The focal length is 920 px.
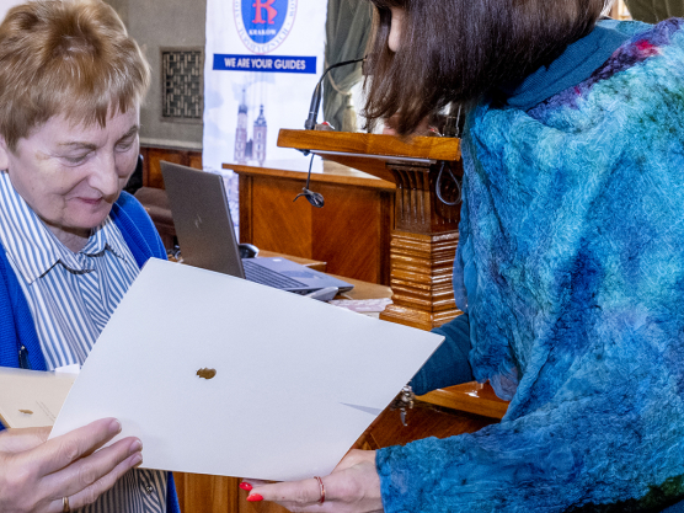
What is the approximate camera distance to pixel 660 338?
2.76 feet

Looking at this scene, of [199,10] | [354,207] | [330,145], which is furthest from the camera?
[199,10]

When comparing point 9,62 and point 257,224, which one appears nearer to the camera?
point 9,62

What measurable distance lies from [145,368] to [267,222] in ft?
11.8

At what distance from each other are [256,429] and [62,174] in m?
0.46

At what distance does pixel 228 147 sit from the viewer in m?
6.03

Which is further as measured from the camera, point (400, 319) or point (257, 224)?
point (257, 224)

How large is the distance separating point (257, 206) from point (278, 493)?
11.6 feet

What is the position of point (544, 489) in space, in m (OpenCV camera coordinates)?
(0.19, 0.21, 0.88)

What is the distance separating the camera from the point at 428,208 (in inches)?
74.9

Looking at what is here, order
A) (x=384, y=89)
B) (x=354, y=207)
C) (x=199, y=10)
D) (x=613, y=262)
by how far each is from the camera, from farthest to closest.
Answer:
(x=199, y=10) > (x=354, y=207) > (x=384, y=89) > (x=613, y=262)

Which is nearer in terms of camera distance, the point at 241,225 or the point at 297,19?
the point at 241,225

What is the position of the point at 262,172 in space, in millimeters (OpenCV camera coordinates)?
(-375, -396, 4301)

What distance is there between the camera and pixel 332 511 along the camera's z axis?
0.95 metres

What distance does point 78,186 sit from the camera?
3.99ft

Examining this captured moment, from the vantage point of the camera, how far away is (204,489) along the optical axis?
87.9 inches

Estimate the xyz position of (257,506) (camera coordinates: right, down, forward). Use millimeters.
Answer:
(-189, 553, 2075)

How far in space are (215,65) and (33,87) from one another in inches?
199

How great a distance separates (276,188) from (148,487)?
314cm

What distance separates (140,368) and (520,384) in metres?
0.37

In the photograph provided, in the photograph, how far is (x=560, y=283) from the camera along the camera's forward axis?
866 millimetres

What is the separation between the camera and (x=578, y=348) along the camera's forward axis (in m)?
0.86

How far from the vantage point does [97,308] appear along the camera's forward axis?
1.27m
